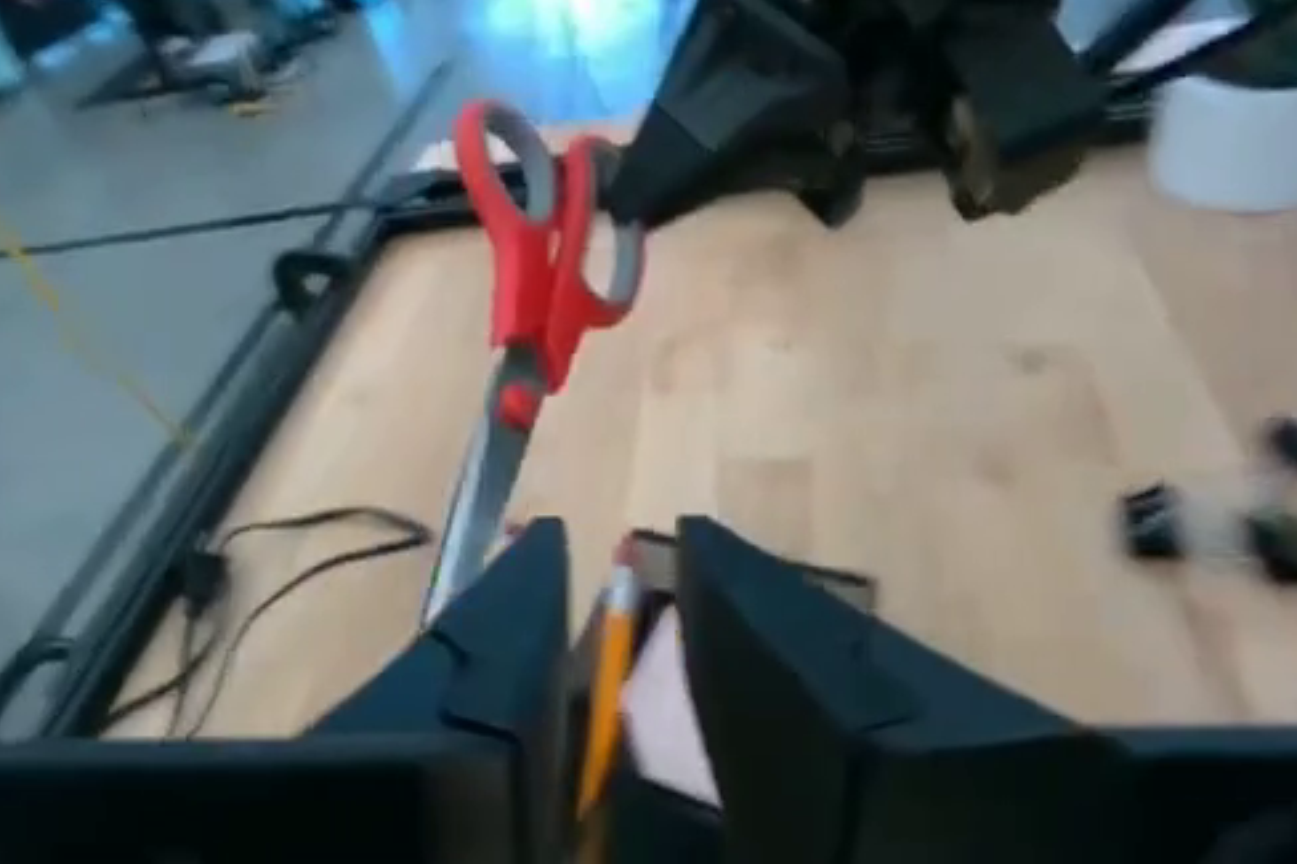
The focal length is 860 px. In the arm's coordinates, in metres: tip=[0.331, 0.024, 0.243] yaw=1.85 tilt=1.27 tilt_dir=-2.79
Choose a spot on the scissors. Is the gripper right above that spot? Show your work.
Scissors: at (532, 307)
Going straight down, the gripper lands: below the picture
Offset right in the picture ≈ -0.020 m
Offset up in the picture ≈ 0.119 m
Picture right, in the arm's axes = (cos(yaw), sin(yaw)) = (cos(1.85), sin(1.85)) = (-0.276, 0.961)
Picture up, in the arm's axes = (-sin(yaw), cos(yaw)) = (-0.961, -0.276)
Move = offset right · picture right + offset up · picture up = -0.020 · (-0.276, 0.961) + 0.119 · (-0.961, -0.276) = (-0.109, -0.052) m
New position = tip + move = (0.331, 0.024) + (-0.109, -0.052) = (0.222, -0.028) m
Length of the move = √((-0.109)² + (-0.052)²) = 0.121 m
Lined up (within 0.02 m)? 0.121 ≥ 0.02, so no
